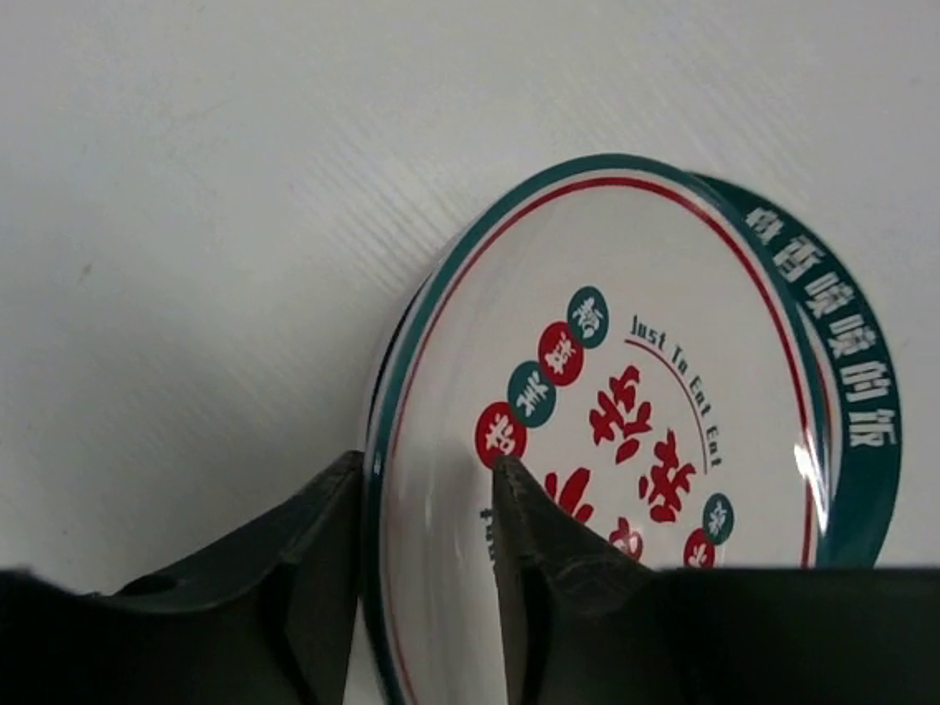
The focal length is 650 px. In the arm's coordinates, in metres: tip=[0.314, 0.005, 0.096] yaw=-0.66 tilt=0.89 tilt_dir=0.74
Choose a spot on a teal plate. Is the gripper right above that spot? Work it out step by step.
Teal plate: pixel (863, 406)
Going straight down, the gripper lands at: (414, 457)
Error right in the image ~ 0.180 m
Error up in the image ~ 0.011 m
Image right, in the arm's axes = (cos(yaw), sin(yaw)) = (cos(-0.66), sin(-0.66)) = (0.790, -0.613)
Image up, in the arm's axes = (-sin(yaw), cos(yaw)) = (0.613, 0.790)
Move = error right * image right + error up * image up = 0.180 * (0.790, -0.613) + 0.011 * (0.613, 0.790) = (0.149, -0.102) m
Target = tip + move = (0.314, 0.005) + (0.149, -0.102) = (0.463, -0.097) m
Length of the move = sqrt(0.149**2 + (-0.102)**2) = 0.181 m
Lined up (within 0.02 m)? 0.181 >= 0.02, so no
